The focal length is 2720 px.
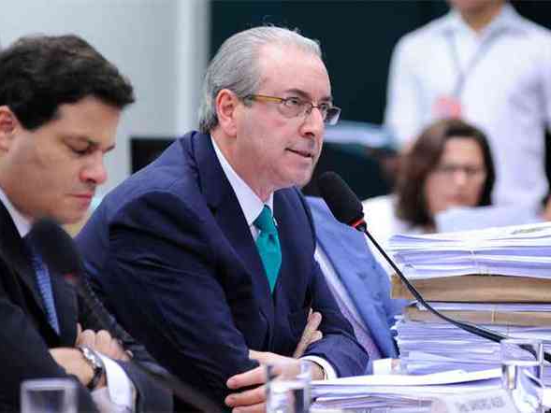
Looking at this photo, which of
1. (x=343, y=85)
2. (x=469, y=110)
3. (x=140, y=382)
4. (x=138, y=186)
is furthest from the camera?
(x=343, y=85)

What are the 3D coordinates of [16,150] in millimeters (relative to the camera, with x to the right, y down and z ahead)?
(-411, -88, 4315)

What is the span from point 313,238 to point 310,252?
0.12 metres

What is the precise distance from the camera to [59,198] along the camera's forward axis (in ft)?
14.3

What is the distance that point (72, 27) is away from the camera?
11.1m

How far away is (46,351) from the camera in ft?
13.5

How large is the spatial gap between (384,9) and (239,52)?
314 inches

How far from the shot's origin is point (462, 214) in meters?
8.13

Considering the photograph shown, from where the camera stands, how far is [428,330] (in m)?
5.23

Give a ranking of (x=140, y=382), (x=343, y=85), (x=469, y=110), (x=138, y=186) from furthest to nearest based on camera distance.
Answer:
1. (x=343, y=85)
2. (x=469, y=110)
3. (x=138, y=186)
4. (x=140, y=382)

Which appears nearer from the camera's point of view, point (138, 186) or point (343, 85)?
point (138, 186)

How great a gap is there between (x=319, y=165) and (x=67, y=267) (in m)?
3.78

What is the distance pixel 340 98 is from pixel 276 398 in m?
9.78

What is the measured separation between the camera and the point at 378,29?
13322 mm

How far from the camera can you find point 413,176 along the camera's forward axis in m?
9.33

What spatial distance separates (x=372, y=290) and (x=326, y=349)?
896 mm

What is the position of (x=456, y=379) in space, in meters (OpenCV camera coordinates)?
(0.30, 0.29, 4.52)

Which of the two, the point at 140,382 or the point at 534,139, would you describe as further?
the point at 534,139

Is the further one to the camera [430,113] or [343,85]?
[343,85]

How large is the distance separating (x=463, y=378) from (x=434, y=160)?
4.86 metres

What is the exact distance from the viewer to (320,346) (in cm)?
537

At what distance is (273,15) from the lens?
13.3 m

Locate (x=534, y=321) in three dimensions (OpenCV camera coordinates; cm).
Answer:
(49, 22, 510)
